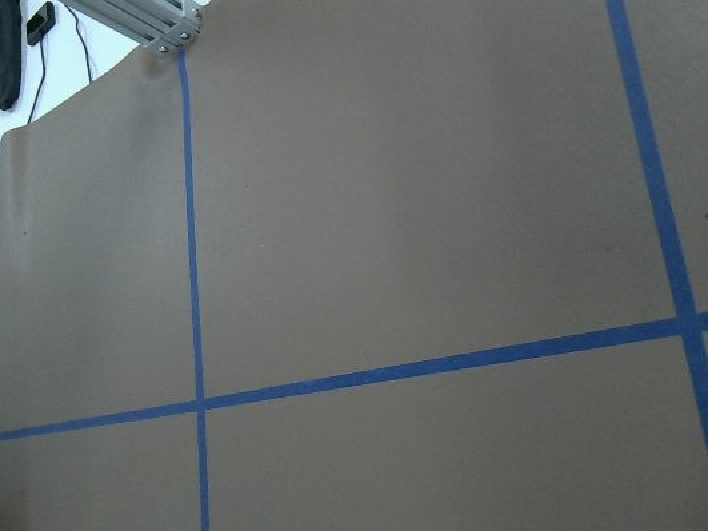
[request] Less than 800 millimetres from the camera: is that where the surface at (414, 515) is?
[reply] yes
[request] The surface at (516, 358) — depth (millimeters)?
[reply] It's 394 millimetres away.
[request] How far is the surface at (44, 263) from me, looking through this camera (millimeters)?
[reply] The depth is 738 millimetres.
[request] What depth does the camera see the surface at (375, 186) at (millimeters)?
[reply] The surface at (375, 186) sits about 477 millimetres away.
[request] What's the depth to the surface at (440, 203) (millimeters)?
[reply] I'd say 442 millimetres.
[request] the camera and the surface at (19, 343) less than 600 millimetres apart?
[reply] no
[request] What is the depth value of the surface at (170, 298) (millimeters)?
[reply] Estimated at 595 millimetres.
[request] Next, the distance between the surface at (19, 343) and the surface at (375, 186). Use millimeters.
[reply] They're about 528 millimetres apart.
